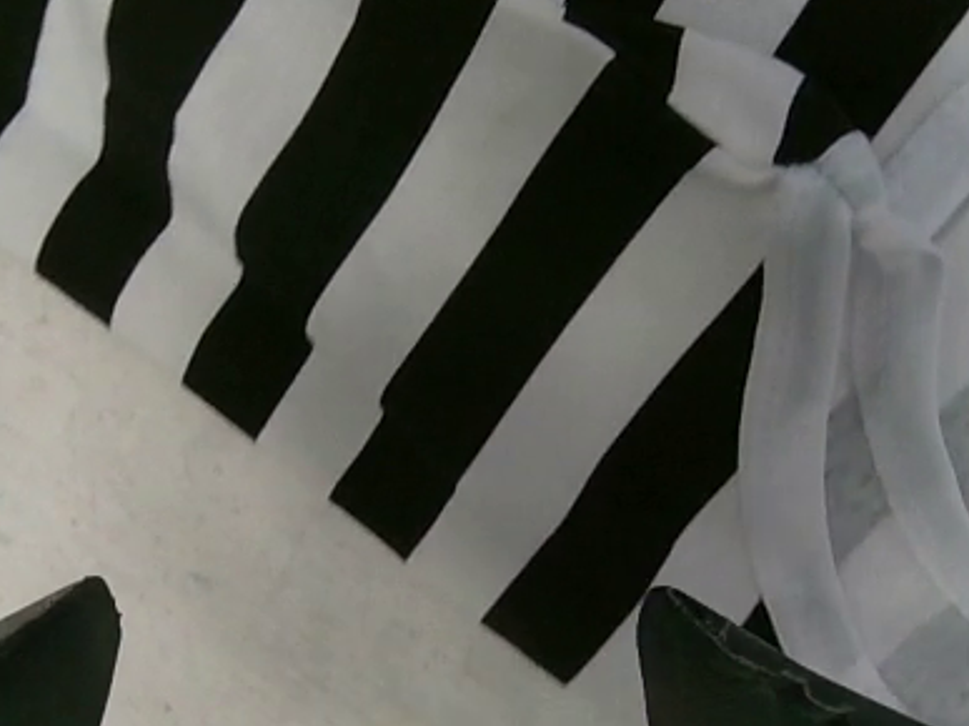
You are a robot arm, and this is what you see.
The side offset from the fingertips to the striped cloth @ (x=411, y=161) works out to 0.5cm right.
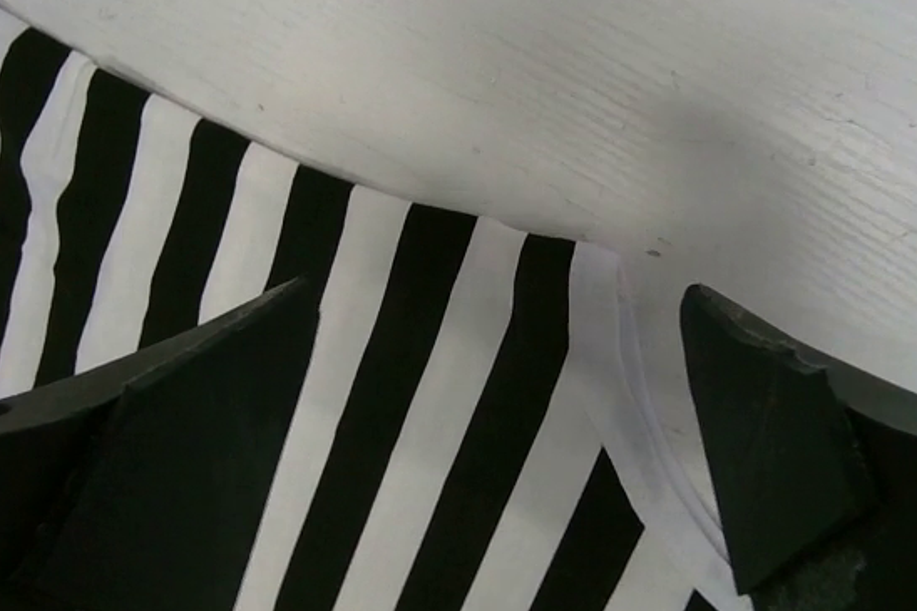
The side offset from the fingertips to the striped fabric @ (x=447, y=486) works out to 1.7cm left.
